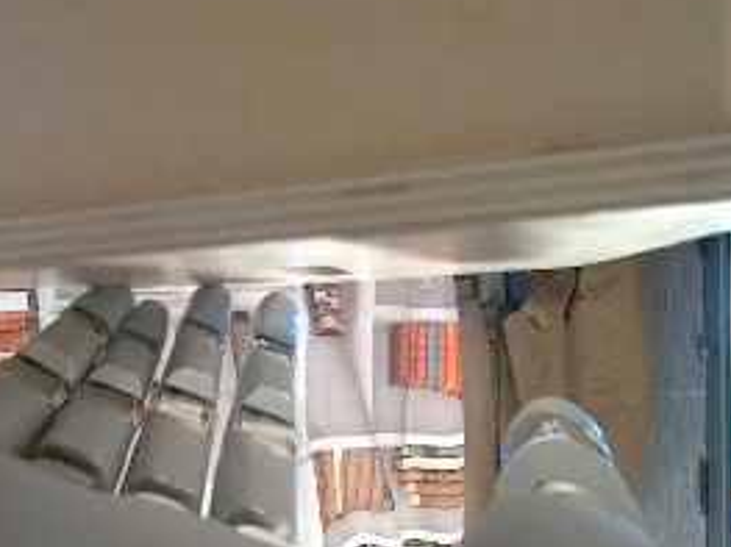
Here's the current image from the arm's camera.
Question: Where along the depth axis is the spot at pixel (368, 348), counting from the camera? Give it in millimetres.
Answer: 1138 millimetres

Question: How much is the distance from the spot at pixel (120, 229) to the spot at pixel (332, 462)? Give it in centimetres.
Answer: 95.7 centimetres

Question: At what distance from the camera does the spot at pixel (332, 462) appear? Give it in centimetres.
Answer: 99.9 centimetres

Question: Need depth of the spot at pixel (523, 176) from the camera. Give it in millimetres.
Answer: 86 millimetres

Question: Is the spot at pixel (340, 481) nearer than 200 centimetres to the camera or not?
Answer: yep

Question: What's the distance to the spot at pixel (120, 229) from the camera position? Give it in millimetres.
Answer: 88 millimetres

